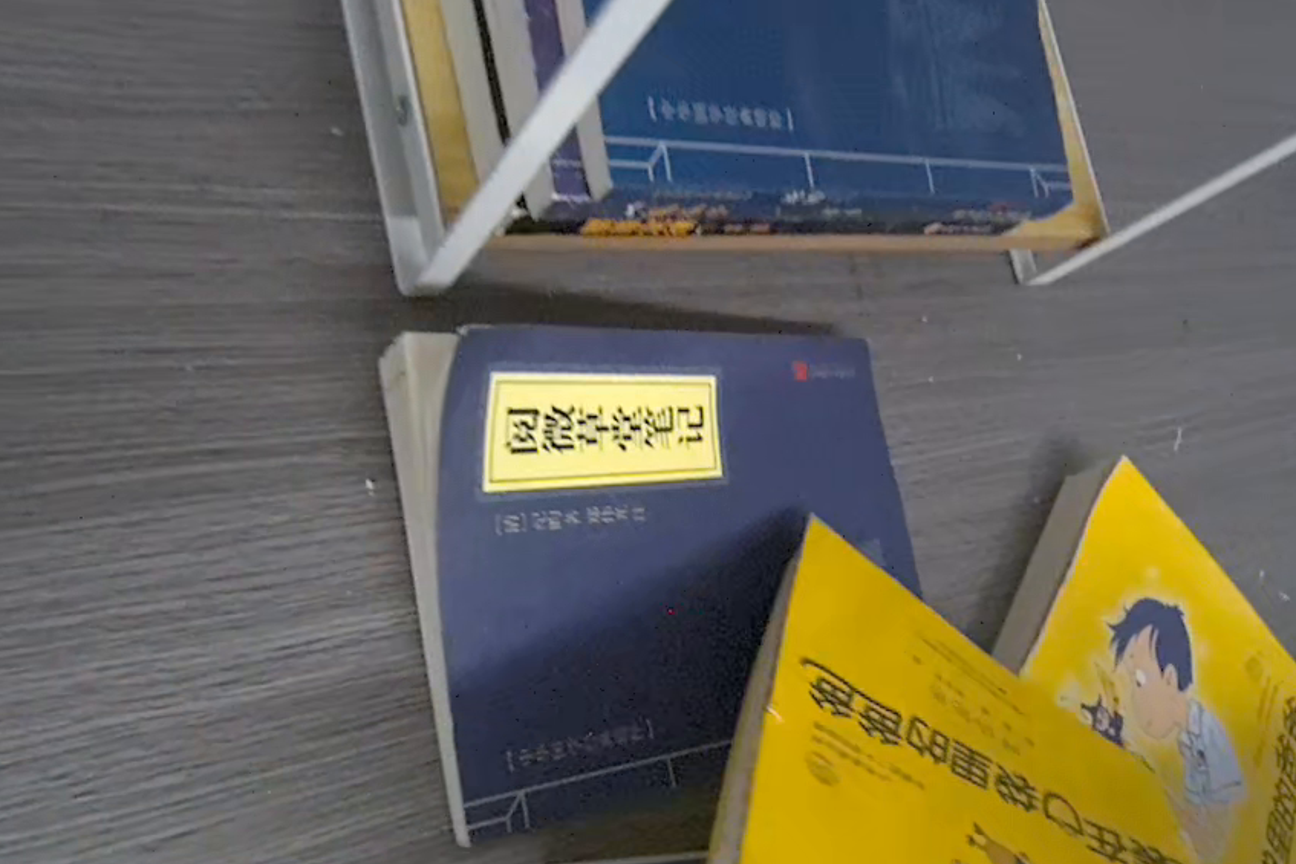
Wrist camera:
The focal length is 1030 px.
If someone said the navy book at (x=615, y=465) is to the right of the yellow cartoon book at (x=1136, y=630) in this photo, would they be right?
no
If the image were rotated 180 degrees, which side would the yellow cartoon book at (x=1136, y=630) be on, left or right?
left
